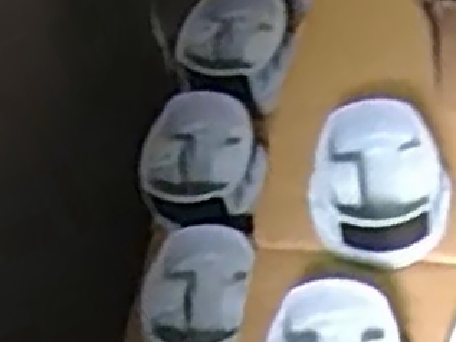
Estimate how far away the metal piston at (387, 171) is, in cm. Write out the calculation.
Edges: (382, 96), (382, 265)
Real size ≈ 9.1 cm
Apparent size = 265 − 96 = 169 px
Focal length ≈ 1150 px
Distance = focal length × real size ÷ apparent size = 1150 × 9.1 ÷ 169 = 61.9 cm
